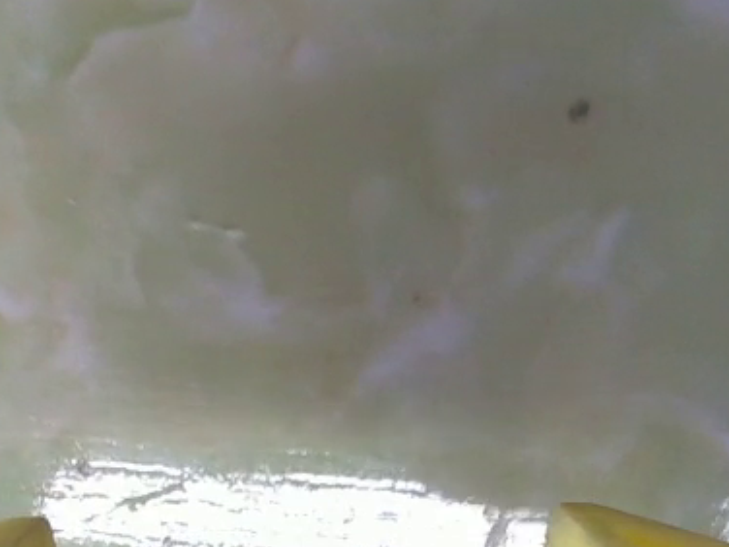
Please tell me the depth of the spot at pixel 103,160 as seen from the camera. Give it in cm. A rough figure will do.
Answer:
13
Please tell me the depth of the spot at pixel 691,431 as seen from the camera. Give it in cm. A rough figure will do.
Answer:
12
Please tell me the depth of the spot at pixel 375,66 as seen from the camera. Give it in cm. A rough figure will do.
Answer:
12
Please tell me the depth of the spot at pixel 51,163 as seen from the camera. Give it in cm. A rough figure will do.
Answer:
14
